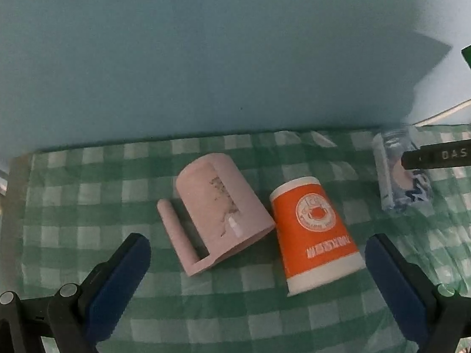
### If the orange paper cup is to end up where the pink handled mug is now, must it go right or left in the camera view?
left

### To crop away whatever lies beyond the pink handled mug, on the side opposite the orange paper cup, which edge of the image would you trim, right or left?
left

